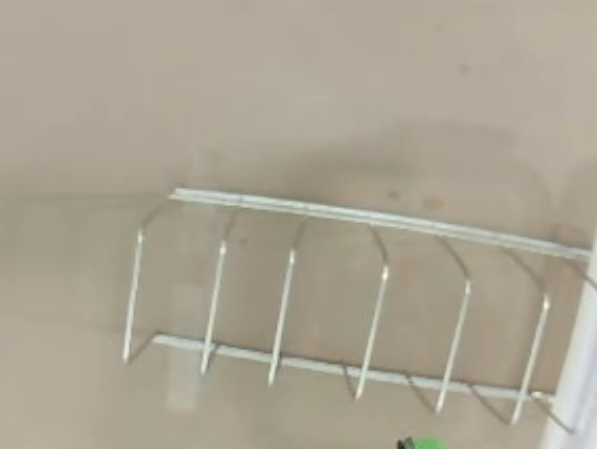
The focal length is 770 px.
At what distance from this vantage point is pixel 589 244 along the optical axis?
436 millimetres

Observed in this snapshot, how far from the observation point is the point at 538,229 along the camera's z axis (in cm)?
43.5

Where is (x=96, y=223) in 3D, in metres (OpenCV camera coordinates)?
(-0.117, -0.002, 0.436)

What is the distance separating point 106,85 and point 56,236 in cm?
9.3

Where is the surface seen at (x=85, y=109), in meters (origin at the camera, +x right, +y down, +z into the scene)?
(-0.121, -0.068, 0.428)

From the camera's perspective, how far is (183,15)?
1.382 ft

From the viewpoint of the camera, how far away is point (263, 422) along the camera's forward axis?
45.0 cm

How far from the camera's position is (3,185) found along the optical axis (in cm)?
43.3

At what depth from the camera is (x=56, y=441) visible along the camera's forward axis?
45.3 cm

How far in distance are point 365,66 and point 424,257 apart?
0.367ft

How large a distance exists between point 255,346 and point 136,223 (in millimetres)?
99

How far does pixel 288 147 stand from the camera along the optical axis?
1.411 ft

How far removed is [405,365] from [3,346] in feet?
0.805

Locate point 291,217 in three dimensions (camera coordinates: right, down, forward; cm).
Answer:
(-0.4, -0.4, 43.4)

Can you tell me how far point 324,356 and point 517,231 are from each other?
134mm

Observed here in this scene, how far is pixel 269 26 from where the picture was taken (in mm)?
422

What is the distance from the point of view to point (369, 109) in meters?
0.427

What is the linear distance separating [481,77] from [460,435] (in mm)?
211
